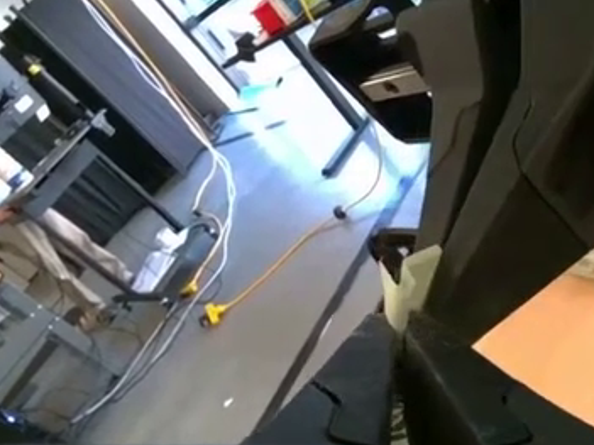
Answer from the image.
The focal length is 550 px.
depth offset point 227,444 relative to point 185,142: -2.56 m
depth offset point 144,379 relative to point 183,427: 0.49 m
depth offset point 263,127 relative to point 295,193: 1.18 m
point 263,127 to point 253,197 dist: 0.99 m
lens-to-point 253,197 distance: 3.43 m
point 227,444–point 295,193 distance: 1.50 m
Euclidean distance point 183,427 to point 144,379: 0.57 m
